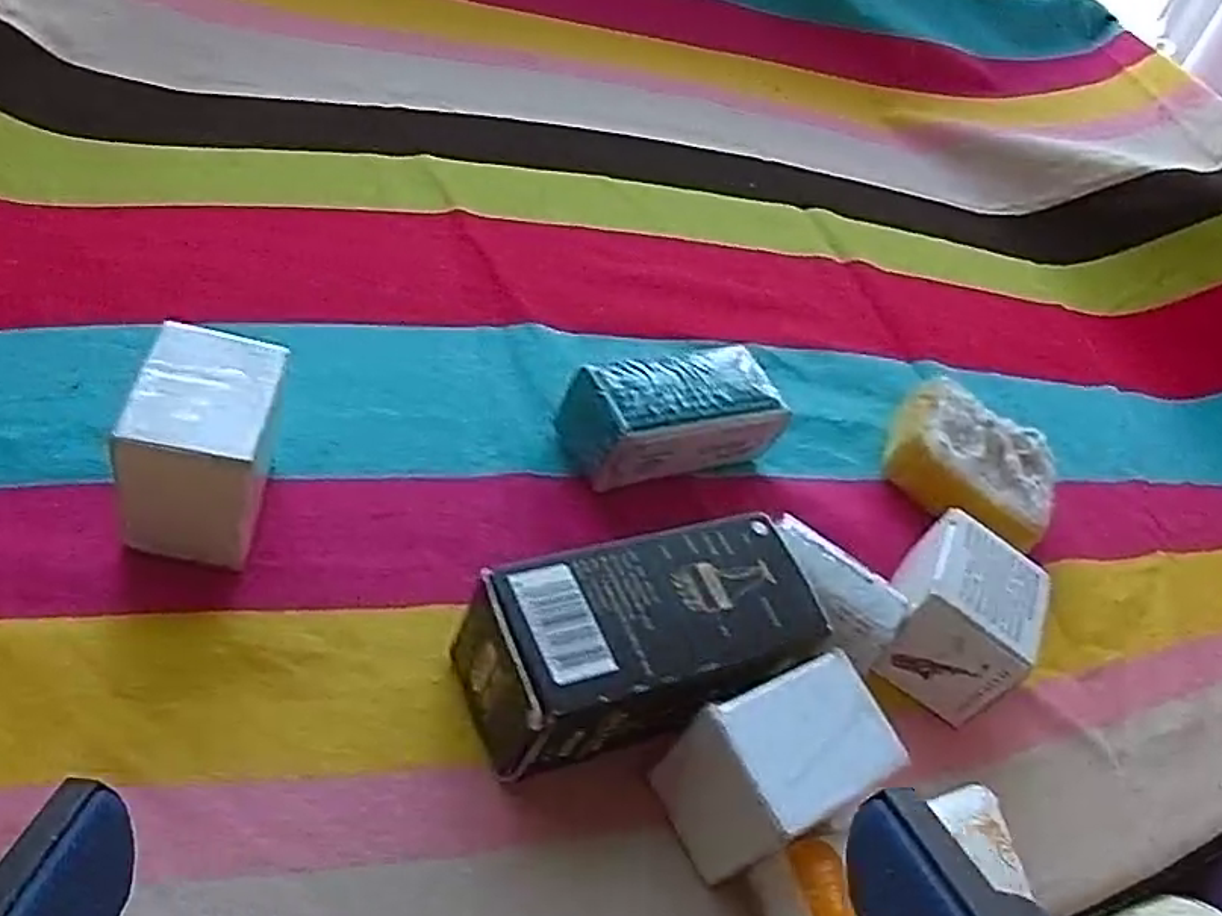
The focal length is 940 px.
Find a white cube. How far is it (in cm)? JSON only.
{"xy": [199, 465], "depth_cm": 20.3}
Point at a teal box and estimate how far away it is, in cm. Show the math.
Position in the image: (674, 415)
Edge pixels: (662, 356), (683, 475)
Size in the image = √((683 − 662)² + (475 − 356)²) = 121 px
Physical size ≈ 3.7 cm
Distance from the camera = focal length × physical size / size in the image = 940 × 3.7 / 121 = 28.7 cm
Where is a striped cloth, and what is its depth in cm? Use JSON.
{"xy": [350, 235], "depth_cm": 32.6}
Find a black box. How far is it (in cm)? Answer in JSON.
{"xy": [645, 645], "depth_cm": 20.3}
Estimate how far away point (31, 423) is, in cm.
24.4
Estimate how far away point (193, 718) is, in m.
0.208
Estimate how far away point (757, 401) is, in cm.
28.2
